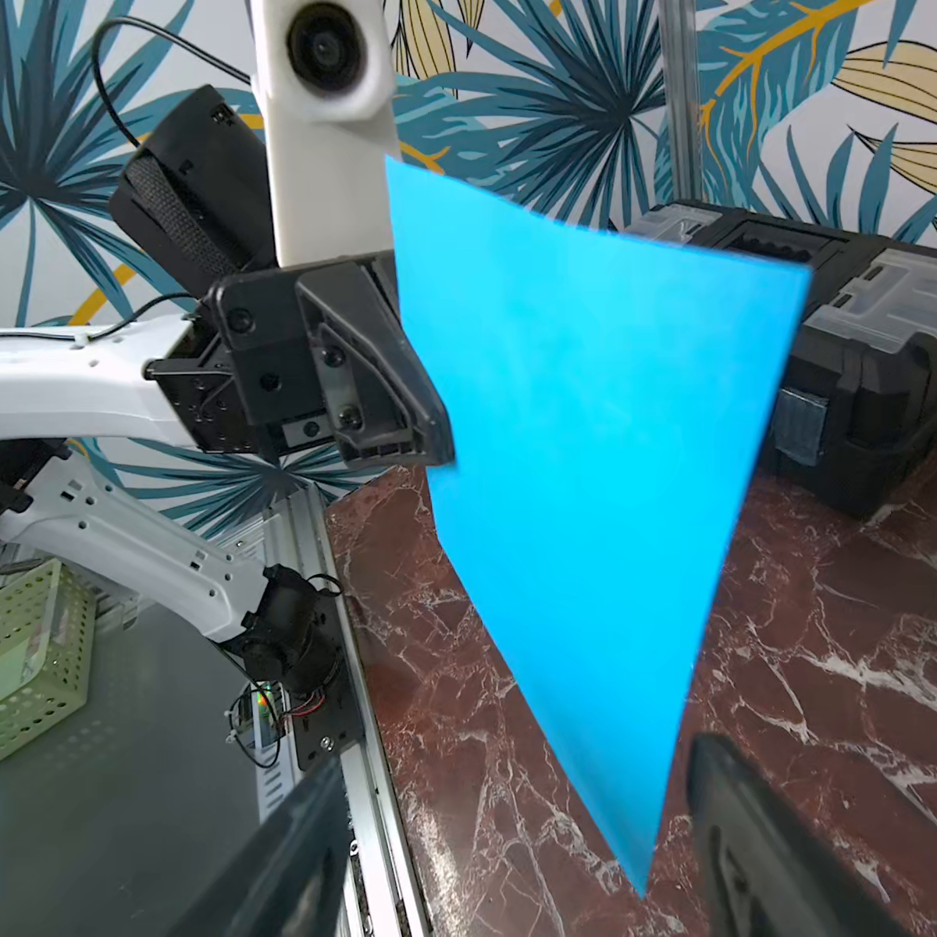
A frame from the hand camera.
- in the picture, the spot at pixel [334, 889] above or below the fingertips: below
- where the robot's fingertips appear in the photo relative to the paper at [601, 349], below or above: below
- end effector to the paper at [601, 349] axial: 0.4 inches
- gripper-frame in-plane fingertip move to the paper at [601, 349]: 0.4 inches to the right, then 2.7 inches up
